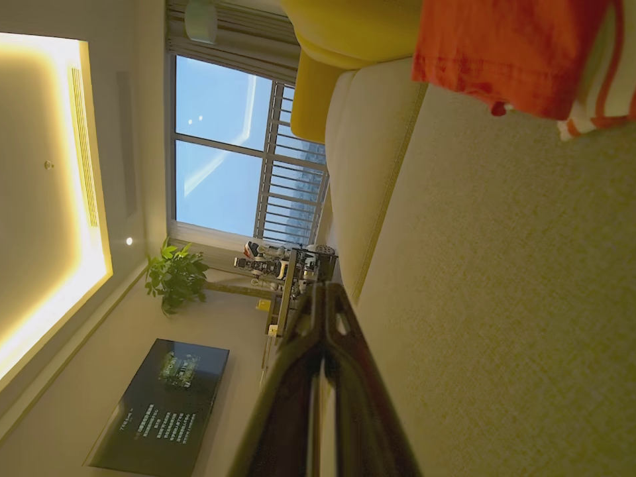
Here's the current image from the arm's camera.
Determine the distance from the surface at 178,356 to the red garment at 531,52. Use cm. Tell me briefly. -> The Euclidean distance from the surface at 178,356 to the red garment at 531,52 measures 345.8cm.
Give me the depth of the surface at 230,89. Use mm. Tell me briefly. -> The surface at 230,89 sits 3845mm from the camera.
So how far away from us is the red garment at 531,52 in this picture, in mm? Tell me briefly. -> The camera is separated from the red garment at 531,52 by 154mm.
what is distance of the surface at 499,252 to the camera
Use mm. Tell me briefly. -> From the lens, the surface at 499,252 is about 193mm away.
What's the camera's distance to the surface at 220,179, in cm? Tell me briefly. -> In this image, the depth of the surface at 220,179 is roughly 431.1cm.
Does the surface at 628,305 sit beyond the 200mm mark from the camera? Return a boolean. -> False
